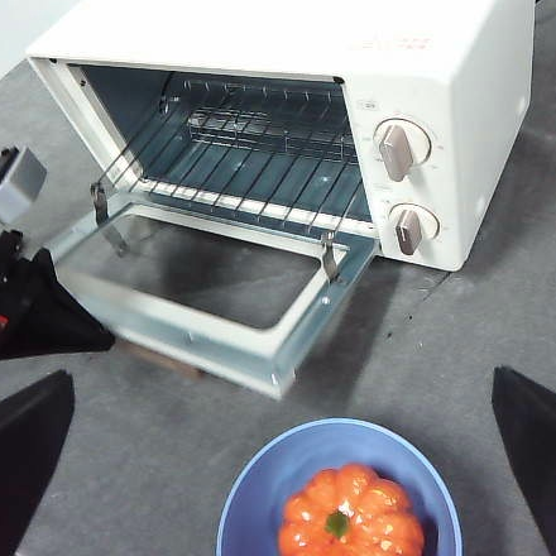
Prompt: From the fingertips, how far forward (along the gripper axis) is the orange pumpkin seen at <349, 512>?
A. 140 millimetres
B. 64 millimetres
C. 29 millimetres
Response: A

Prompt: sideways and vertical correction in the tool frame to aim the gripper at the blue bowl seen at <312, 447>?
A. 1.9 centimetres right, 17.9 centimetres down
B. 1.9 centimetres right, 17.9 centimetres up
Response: A

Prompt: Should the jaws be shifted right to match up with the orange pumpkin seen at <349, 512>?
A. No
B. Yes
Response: B

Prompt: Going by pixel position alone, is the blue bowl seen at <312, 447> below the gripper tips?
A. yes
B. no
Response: A

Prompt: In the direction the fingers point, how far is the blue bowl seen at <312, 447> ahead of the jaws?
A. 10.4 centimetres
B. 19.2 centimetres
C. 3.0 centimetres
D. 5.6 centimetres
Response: B

